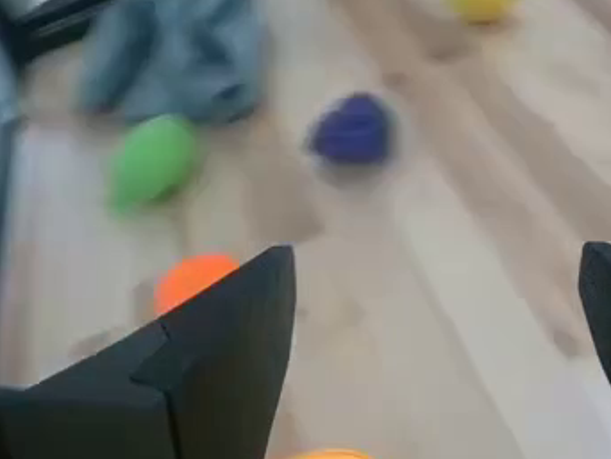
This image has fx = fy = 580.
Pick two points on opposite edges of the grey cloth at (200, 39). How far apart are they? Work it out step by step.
Physical span ≈ 16.4 cm
Edges: (87, 36), (262, 41)
Span in pixels = √((262 - 87)² + (41 - 36)²) = 175 px
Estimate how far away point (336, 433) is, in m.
0.296
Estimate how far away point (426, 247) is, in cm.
36.1
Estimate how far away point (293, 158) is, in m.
0.440
